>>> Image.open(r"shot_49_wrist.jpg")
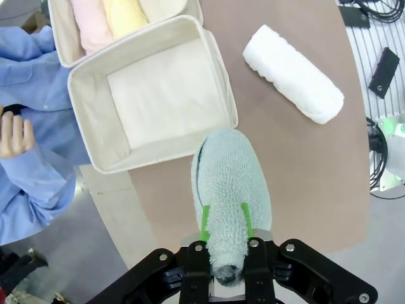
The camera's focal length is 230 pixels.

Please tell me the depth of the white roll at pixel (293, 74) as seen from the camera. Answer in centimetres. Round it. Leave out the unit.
37

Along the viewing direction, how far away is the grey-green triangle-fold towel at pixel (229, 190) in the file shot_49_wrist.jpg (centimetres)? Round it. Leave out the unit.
15

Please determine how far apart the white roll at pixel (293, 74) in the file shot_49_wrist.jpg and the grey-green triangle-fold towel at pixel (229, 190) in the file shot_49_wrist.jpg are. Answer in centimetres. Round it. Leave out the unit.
31

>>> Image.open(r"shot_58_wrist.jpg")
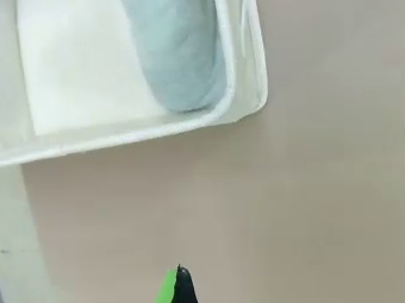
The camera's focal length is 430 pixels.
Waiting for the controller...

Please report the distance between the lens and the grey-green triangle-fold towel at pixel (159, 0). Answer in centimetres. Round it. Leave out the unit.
32

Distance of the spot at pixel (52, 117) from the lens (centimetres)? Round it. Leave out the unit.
47

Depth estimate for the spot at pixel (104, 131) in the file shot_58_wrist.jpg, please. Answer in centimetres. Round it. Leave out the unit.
37

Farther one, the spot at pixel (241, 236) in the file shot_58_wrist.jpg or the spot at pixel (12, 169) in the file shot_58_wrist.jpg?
spot at pixel (12, 169) in the file shot_58_wrist.jpg

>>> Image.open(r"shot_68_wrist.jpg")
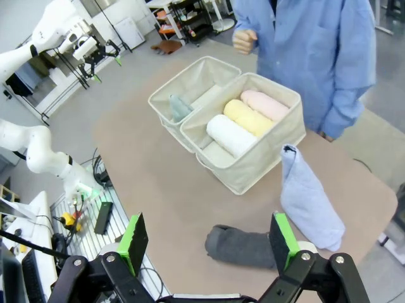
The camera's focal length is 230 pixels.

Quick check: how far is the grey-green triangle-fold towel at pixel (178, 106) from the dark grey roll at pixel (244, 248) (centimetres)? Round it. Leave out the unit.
45

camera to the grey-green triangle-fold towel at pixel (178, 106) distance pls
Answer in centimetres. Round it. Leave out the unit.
69

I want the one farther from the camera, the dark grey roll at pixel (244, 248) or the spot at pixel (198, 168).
spot at pixel (198, 168)

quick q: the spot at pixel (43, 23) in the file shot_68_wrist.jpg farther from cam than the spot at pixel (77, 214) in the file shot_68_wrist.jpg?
No

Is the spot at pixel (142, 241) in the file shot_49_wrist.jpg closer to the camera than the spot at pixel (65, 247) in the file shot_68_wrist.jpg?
No

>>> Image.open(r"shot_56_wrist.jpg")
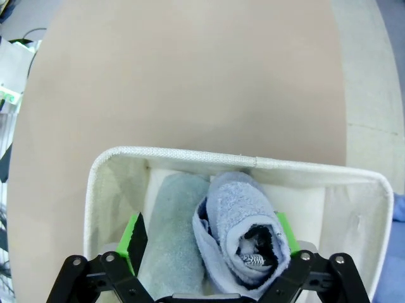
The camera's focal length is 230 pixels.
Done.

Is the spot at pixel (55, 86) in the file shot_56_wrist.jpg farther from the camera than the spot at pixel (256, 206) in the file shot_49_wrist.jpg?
Yes

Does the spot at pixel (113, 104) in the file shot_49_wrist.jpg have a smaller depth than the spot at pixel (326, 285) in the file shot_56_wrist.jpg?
No

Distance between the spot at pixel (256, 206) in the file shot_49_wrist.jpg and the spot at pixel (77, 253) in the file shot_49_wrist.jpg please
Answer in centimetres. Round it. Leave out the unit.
263

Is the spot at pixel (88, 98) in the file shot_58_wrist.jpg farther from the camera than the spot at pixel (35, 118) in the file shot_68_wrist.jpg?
No

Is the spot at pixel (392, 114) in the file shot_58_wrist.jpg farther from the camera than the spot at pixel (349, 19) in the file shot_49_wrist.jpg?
No

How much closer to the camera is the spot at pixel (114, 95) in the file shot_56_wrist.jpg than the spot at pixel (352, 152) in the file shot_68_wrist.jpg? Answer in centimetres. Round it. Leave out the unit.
111

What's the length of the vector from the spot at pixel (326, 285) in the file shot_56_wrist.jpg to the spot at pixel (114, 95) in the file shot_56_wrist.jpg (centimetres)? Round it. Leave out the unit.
36

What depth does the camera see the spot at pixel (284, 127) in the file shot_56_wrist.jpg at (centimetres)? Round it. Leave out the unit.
31

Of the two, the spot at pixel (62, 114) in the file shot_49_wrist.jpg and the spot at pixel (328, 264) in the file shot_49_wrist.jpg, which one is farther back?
spot at pixel (62, 114) in the file shot_49_wrist.jpg

